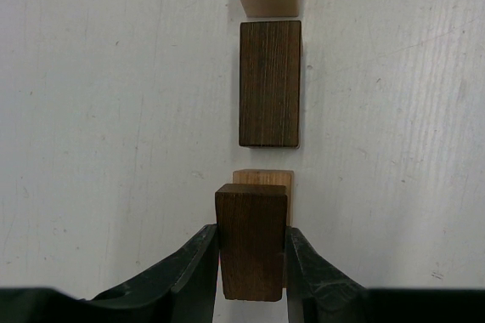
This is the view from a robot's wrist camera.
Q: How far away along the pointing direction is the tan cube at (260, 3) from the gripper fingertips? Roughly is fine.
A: Something like 10 cm.
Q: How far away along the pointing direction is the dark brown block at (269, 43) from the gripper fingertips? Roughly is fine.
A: Something like 8 cm.
